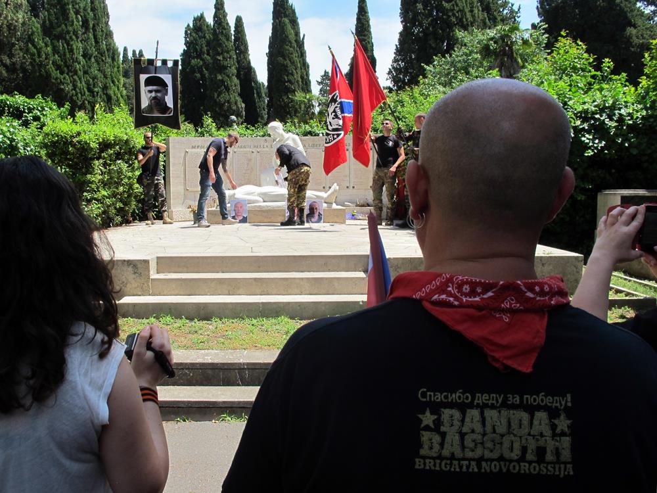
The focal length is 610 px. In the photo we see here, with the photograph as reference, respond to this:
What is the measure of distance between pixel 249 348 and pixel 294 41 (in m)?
43.1

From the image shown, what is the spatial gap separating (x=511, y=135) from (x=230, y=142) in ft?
38.5

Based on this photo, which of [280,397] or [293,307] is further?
[293,307]

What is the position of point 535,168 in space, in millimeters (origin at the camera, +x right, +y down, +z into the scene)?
(368, -138, 1077)

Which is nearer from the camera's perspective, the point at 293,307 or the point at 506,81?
the point at 506,81

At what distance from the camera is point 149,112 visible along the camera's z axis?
15242 millimetres

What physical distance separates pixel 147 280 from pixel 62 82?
31.5 m

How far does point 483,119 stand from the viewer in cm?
107

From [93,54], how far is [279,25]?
15.7 meters

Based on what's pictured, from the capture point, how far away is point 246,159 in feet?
58.9

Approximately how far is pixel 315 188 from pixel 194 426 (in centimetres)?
1397

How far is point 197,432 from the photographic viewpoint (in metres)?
4.39

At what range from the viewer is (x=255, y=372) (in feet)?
16.6

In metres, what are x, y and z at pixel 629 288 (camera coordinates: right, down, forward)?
(3.86, 0.54, 7.77)

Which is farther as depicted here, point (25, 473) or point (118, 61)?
point (118, 61)

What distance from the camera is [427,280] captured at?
3.47 feet

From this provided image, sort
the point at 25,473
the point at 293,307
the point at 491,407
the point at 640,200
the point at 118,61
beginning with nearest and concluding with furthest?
the point at 491,407 → the point at 25,473 → the point at 293,307 → the point at 640,200 → the point at 118,61

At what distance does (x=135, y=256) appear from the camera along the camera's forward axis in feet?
22.7

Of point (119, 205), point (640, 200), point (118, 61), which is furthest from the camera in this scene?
point (118, 61)

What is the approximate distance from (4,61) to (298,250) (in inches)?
1294

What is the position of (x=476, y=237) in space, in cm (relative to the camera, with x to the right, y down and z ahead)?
(27, -2, 110)

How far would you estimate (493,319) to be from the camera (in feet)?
3.30

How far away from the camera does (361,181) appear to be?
1822 centimetres
